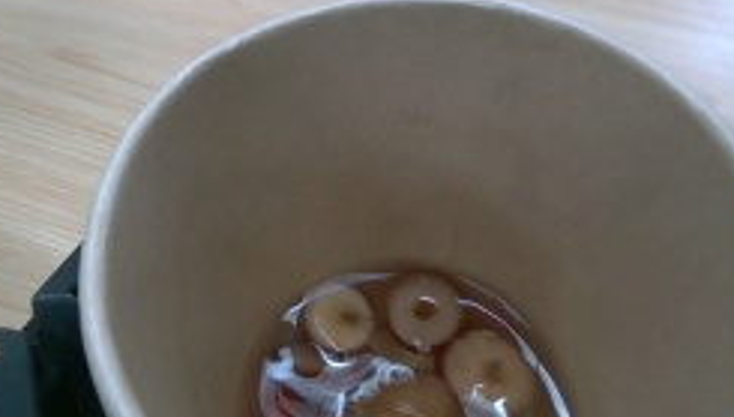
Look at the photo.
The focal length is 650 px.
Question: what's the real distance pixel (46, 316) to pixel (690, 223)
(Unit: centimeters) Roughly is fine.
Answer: 8 cm

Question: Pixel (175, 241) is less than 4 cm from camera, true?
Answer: No

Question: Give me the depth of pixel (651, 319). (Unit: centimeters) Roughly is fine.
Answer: 9 cm

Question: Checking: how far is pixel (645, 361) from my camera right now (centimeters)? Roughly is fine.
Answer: 9 cm

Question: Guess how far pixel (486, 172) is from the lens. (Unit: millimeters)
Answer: 118 mm

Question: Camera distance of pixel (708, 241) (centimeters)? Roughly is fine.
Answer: 8 cm

